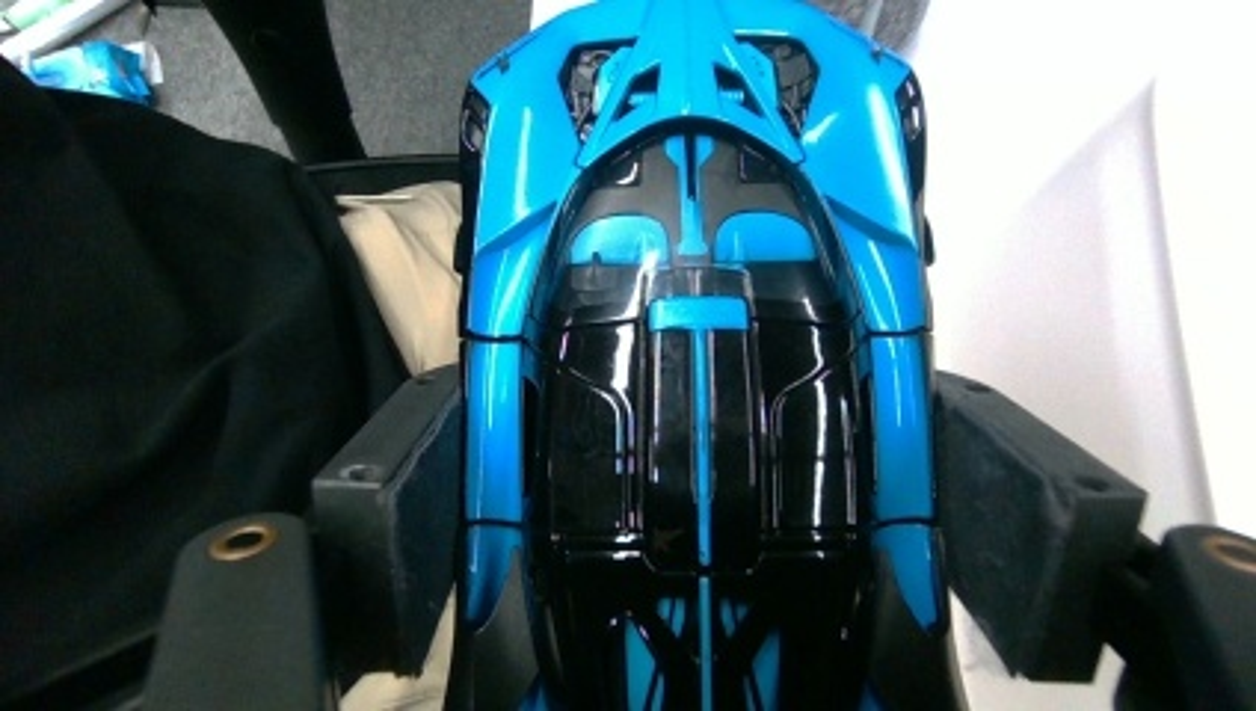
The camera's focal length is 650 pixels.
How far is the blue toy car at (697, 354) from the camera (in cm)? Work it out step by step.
Real size ≈ 6.0 cm
Opposite edges: (466, 354), (928, 354)
Size in pixels = 928 - 466 = 462 px
Distance = focal length · real size / size in pixels = 650 · 6.0 / 462 = 8.4 cm
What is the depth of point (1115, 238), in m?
0.293
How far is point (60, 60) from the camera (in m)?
1.023
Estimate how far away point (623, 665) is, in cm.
7.8
